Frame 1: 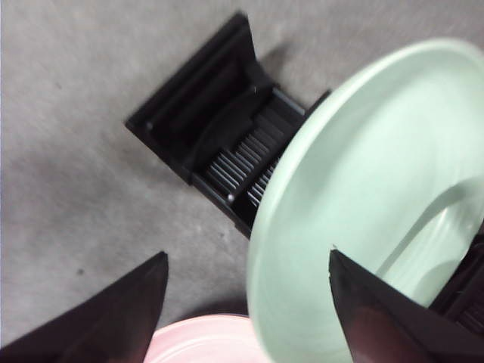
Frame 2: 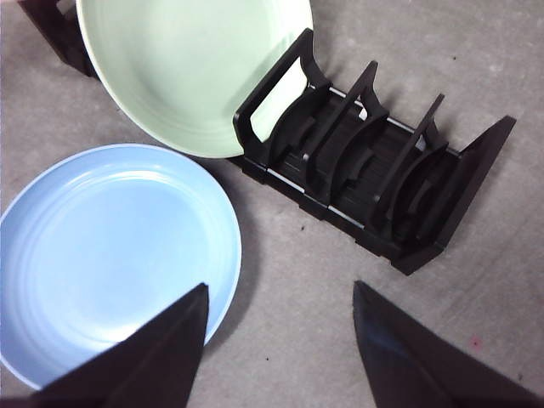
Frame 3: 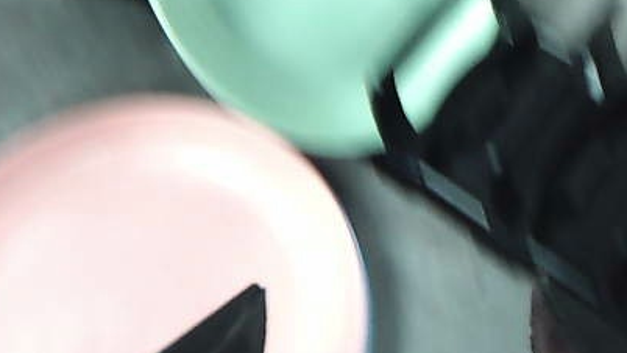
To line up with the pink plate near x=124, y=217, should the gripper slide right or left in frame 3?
Left
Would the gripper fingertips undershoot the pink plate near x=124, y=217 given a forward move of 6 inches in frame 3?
Yes
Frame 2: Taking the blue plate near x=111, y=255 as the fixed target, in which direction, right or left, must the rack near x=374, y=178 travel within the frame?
Left
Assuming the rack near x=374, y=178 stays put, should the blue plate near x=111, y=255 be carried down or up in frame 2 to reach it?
Up
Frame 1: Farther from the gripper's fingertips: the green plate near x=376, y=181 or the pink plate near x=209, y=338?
The pink plate
